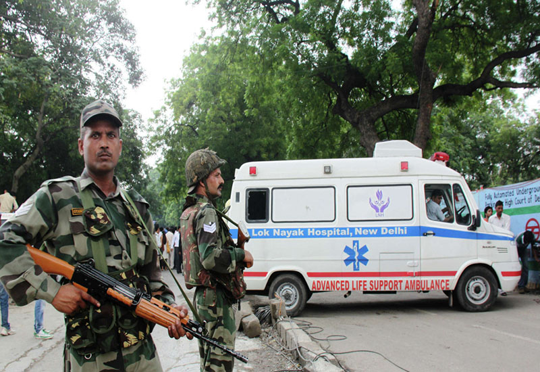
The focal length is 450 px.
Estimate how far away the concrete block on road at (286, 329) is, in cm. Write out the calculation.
Edges: (276, 328), (300, 329)
Actual span ≈ 33.6 cm
Apparent span = √((300 - 276)² + (329 - 328)²) = 24 px
Depth = focal length × actual span / apparent span = 450 × 33.6 / 24 = 630.0 cm
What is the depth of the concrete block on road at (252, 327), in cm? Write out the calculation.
Edges: (251, 313), (251, 338)
Actual span ≈ 34.7 cm
Apparent span = 338 - 313 = 25 px
Depth = focal length × actual span / apparent span = 450 × 34.7 / 25 = 624.6 cm
